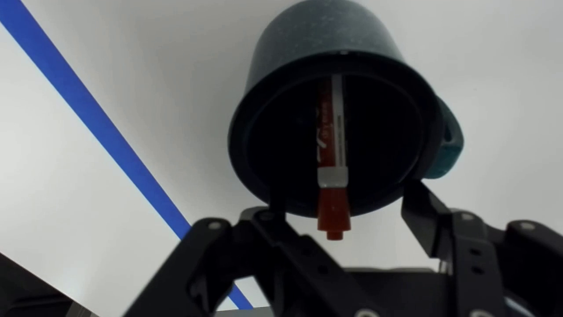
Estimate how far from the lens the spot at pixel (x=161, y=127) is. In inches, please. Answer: 10.3 inches
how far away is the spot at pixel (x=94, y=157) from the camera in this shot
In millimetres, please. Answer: 285 millimetres
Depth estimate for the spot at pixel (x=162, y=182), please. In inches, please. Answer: 12.0 inches
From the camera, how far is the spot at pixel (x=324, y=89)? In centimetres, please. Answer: 17.3 centimetres
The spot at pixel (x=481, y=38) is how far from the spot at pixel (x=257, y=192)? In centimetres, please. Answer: 17.2 centimetres
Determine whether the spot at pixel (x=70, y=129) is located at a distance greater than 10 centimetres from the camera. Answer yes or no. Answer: Yes
